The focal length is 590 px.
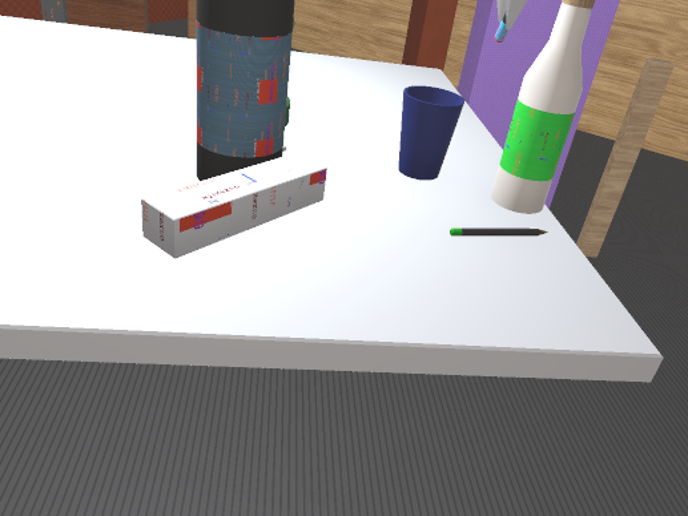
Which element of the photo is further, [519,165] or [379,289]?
[519,165]

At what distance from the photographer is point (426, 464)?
1.287m

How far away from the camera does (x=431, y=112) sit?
633 mm

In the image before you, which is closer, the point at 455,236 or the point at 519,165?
the point at 455,236

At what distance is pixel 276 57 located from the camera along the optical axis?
54.0 cm

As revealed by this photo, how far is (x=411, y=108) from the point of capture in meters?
0.643

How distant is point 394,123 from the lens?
2.773 ft

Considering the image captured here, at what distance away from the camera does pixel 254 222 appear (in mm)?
543

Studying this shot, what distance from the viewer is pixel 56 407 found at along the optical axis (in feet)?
4.264

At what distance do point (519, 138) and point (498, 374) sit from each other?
0.272 meters

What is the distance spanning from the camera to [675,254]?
2.271m

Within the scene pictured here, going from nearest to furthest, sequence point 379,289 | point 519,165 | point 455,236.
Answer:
point 379,289 → point 455,236 → point 519,165

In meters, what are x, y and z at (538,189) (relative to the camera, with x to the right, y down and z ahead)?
(0.210, -0.074, 0.631)

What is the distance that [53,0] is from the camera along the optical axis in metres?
2.385

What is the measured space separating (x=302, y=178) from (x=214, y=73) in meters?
0.124

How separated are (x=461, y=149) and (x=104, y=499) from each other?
91.4cm

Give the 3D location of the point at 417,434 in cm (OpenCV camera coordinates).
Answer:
(16.6, 40.0, 135.6)

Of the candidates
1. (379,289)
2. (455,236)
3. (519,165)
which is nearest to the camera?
(379,289)

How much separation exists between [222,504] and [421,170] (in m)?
0.807

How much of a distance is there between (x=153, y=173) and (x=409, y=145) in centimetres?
27.8

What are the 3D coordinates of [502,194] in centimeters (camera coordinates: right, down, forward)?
(17.5, -7.0, 64.8)

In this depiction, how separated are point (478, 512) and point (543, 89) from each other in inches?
36.49
